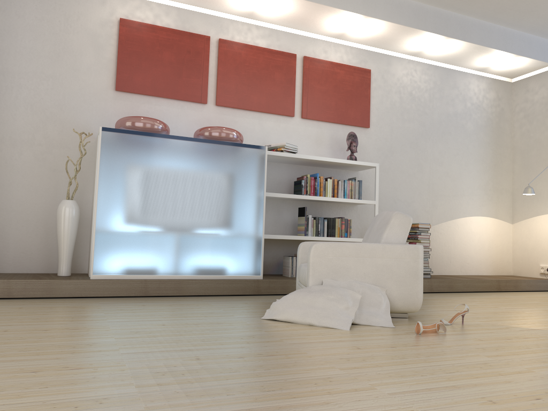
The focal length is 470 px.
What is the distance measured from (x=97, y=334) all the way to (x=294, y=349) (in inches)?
44.7

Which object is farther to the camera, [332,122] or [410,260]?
[332,122]

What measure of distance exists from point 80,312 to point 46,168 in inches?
78.1

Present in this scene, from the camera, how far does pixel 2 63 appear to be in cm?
468

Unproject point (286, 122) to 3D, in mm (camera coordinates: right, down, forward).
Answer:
(156, -1023, 5874)

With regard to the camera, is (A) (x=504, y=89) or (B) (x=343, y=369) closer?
(B) (x=343, y=369)

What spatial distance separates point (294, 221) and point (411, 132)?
2.21m

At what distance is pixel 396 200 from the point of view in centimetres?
647

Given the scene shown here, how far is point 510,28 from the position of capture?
650cm

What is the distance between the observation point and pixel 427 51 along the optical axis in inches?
257

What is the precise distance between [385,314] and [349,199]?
7.79 ft

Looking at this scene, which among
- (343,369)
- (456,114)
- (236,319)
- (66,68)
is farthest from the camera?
(456,114)

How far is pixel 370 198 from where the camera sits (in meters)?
6.31

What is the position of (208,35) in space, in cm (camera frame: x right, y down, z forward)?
(-76, -198, 554)

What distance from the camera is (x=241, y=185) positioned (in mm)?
4875

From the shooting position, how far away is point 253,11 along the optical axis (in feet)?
18.3

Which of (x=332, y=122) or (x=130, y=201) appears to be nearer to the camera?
(x=130, y=201)

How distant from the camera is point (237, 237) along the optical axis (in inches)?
190

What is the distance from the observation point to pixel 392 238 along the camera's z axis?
3780 mm

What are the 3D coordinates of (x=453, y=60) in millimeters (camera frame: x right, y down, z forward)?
(2575, -2084, 6807)

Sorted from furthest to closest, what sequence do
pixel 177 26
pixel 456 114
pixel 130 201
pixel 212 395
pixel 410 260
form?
pixel 456 114, pixel 177 26, pixel 130 201, pixel 410 260, pixel 212 395

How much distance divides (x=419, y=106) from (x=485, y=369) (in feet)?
16.7

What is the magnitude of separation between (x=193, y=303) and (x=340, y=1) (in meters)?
3.74
